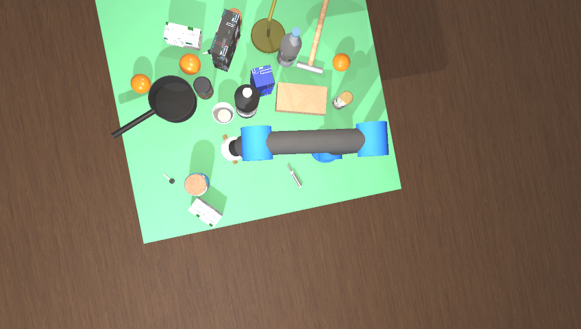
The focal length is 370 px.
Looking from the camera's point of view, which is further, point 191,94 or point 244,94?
point 191,94

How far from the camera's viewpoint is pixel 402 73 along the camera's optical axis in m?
2.391

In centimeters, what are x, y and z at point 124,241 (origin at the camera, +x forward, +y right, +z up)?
(216.0, -97.2, -45.1)

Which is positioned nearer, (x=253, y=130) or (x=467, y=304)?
(x=253, y=130)

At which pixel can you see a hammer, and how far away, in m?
(315, 43), 1.529 m

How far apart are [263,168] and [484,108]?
1733 mm

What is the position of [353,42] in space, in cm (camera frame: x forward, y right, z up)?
(157.6, 27.1, 52.3)

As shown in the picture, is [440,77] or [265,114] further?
[440,77]

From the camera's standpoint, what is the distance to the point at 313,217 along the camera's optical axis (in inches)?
90.75

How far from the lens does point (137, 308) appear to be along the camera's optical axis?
7.101 ft

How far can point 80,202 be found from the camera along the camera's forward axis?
2131 mm

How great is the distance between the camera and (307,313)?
7.524 feet

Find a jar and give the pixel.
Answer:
(196, 184)

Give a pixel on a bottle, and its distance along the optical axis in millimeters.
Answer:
[289,48], 1331 millimeters

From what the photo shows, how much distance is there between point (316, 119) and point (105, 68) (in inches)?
54.66

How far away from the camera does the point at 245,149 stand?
1117mm

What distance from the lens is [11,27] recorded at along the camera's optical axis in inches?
82.51

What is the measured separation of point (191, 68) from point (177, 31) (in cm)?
14.5

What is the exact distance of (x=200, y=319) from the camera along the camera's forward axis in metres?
2.210

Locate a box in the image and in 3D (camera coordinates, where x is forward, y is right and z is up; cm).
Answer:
(225, 40), at (129.4, -22.7, 43.6)

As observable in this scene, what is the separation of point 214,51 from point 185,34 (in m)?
0.205
